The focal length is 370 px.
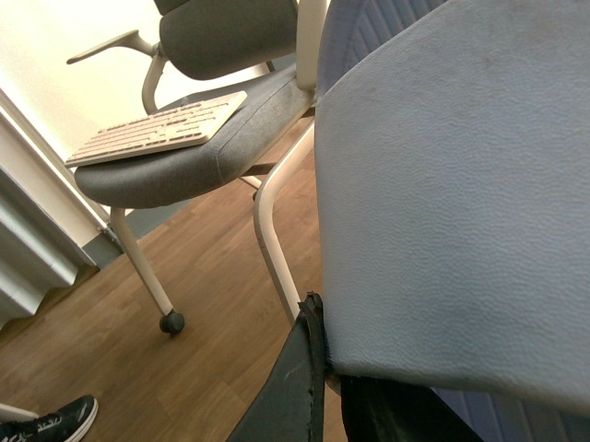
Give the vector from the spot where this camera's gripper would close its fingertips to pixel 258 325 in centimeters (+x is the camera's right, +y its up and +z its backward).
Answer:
(-9.6, -22.2, -79.9)

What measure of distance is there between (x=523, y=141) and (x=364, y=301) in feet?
0.125

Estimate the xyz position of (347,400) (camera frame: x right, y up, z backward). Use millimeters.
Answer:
(11, -36, -76)

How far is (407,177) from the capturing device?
0.213 ft

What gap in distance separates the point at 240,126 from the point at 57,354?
1.065m

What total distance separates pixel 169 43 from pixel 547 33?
1.011 m

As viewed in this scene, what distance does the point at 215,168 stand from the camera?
515 mm

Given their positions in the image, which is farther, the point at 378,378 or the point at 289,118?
the point at 289,118

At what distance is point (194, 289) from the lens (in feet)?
3.714

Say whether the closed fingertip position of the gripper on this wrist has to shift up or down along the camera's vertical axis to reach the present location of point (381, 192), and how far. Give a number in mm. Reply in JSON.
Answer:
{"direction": "up", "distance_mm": 28}

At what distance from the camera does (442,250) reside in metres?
0.060

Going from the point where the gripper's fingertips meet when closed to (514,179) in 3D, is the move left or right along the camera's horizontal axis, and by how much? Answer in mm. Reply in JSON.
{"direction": "right", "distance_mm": 25}

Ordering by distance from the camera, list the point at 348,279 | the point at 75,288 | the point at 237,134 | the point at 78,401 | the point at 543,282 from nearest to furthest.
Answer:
1. the point at 543,282
2. the point at 348,279
3. the point at 237,134
4. the point at 78,401
5. the point at 75,288

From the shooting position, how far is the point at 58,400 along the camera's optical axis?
38.90 inches

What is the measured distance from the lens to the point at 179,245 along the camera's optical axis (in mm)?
1390

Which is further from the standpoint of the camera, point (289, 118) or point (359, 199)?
point (289, 118)

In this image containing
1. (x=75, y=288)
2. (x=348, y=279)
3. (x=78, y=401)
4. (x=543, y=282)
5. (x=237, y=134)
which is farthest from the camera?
(x=75, y=288)

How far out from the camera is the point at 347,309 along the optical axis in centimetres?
7.5

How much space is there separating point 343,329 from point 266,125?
530 millimetres

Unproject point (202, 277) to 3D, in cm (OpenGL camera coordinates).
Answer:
(-29.1, -16.3, -116.3)

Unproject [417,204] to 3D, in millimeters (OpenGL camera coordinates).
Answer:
(21, 4, -63)

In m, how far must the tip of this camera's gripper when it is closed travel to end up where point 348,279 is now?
0.028

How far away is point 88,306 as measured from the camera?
130.4cm

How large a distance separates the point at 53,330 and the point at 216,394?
0.842 m

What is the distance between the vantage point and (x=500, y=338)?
54mm

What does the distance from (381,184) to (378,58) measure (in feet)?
0.088

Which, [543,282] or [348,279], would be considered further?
[348,279]
